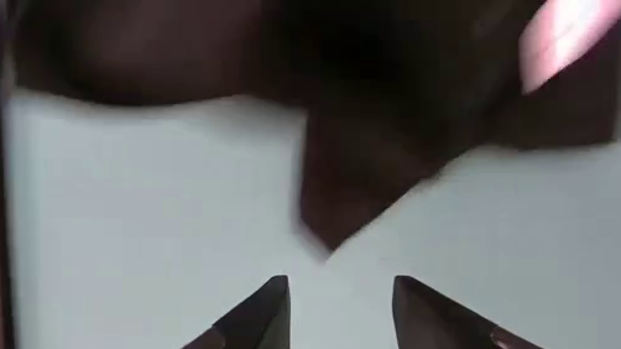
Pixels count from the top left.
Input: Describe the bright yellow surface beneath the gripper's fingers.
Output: The surface isn't bright yellow; it is a pale whitish grey.
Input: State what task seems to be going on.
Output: The gripper seems to be handling or approaching a dark, cloth-like item over a pale surface, though the blur makes the exact task unclear.
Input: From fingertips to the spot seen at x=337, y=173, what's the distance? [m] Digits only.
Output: 0.157
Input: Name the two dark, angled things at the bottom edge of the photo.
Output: The gripper's fingers
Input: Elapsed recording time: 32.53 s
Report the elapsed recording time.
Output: 32.53 s
